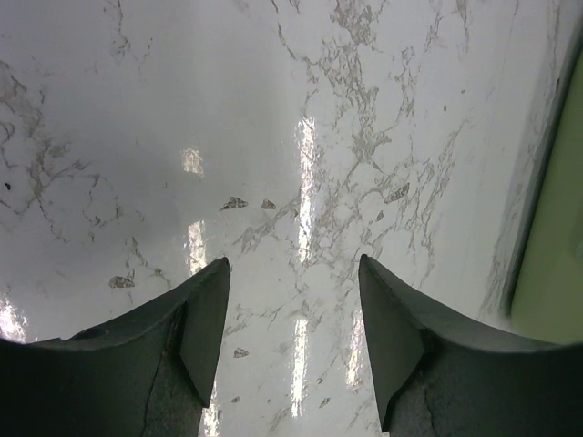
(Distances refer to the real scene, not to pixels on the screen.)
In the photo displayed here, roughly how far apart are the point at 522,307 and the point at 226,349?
1.167 ft

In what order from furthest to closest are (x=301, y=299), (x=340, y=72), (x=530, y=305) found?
(x=530, y=305), (x=301, y=299), (x=340, y=72)

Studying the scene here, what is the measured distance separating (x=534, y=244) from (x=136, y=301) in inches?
15.74

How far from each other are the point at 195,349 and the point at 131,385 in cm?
3.7

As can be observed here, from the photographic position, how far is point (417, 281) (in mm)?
302

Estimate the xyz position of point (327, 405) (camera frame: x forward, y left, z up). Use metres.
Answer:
(0.277, -0.024, -0.145)

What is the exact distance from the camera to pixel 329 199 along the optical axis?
21.6cm

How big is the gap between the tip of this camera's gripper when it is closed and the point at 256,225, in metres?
0.049

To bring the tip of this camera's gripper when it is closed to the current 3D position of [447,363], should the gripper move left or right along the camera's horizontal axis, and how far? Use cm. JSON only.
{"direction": "right", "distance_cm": 2.8}

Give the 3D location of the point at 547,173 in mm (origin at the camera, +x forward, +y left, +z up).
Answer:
(371, -264, 49)

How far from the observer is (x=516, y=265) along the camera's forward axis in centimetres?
42.0

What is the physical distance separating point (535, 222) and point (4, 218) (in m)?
0.448

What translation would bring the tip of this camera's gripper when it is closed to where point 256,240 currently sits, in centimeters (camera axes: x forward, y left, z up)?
(4.4, 2.0, 0.7)

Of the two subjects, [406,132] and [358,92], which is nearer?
[358,92]

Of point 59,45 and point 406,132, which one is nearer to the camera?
point 59,45

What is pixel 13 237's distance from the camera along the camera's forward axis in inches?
5.11

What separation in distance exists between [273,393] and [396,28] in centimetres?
24.2

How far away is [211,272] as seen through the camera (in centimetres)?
12.1

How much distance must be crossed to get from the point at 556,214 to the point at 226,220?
0.346 meters

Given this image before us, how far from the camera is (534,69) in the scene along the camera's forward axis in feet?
1.032

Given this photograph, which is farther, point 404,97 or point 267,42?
point 404,97

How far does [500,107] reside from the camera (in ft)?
0.985

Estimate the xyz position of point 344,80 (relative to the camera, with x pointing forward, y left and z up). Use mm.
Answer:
(198, -27, 77)

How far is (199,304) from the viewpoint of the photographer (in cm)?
10.2

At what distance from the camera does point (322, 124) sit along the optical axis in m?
0.197

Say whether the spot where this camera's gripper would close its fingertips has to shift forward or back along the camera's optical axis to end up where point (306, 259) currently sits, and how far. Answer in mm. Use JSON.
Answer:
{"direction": "forward", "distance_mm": 70}

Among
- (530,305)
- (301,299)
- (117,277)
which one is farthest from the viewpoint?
(530,305)
